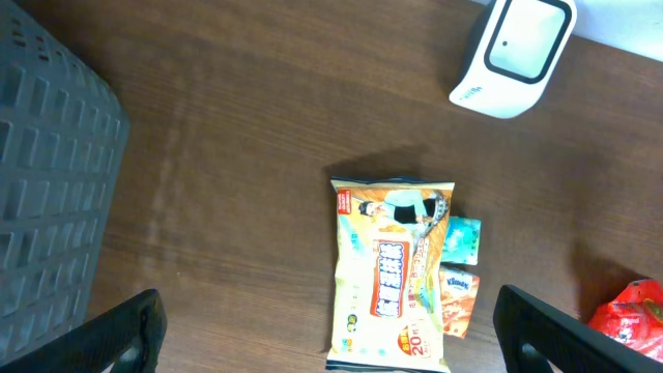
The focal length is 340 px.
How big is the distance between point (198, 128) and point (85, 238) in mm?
165

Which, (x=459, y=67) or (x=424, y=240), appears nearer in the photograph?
(x=424, y=240)

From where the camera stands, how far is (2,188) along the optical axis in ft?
0.702

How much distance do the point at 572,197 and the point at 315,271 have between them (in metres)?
0.352

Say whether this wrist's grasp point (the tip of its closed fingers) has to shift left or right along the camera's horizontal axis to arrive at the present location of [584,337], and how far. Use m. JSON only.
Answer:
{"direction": "right", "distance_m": 0.050}

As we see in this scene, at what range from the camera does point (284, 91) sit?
413mm

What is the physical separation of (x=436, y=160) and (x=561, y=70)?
0.215 meters

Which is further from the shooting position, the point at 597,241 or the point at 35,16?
the point at 597,241

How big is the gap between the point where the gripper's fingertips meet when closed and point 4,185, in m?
0.246

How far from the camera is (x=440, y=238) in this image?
37.7 cm

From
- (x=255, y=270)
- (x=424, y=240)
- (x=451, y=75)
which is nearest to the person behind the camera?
(x=424, y=240)

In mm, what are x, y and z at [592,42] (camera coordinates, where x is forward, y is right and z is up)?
(453, 352, 197)

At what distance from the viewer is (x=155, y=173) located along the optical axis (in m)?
0.396

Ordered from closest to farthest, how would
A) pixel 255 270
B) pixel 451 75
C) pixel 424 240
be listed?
pixel 424 240, pixel 255 270, pixel 451 75

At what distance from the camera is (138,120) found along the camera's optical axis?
39.6cm

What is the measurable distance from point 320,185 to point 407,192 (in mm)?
106

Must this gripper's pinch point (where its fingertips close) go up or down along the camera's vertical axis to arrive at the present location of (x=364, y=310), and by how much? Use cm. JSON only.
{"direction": "down", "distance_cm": 10.4}

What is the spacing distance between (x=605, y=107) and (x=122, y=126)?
0.614 meters

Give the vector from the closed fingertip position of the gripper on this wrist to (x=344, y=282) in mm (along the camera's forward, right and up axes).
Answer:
(296, 14, -77)

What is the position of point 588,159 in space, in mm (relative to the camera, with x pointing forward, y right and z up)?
(446, 343, 38)

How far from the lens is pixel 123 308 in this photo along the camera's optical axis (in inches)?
3.10

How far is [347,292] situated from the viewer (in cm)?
38.8

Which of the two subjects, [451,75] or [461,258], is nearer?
[461,258]

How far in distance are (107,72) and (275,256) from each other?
0.973 feet

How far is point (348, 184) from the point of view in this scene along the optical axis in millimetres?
386

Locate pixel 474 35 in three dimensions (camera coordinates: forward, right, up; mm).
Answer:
(409, 173, 186)

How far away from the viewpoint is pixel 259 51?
413 mm
